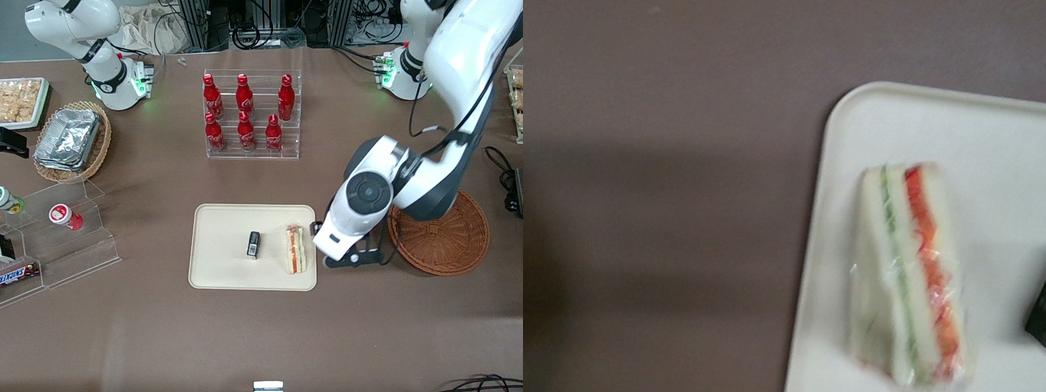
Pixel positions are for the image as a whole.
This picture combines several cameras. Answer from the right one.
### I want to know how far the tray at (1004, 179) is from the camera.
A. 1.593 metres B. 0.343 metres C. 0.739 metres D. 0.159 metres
B.

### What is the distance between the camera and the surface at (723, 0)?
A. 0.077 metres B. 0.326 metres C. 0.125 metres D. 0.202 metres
B.

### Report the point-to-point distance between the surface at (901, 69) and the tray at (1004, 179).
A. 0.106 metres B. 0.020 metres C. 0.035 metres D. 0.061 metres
A.

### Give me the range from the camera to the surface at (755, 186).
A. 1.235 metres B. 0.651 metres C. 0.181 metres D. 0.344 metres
D.

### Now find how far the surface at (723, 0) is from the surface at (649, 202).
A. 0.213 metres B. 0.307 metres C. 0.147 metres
C.

